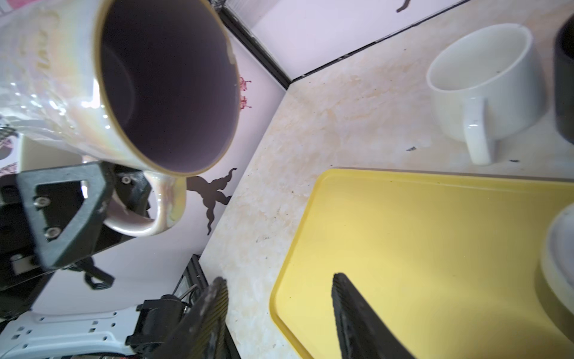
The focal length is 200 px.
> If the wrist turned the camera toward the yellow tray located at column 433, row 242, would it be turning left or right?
Right.
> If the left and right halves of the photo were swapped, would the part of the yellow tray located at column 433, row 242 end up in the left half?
Yes.
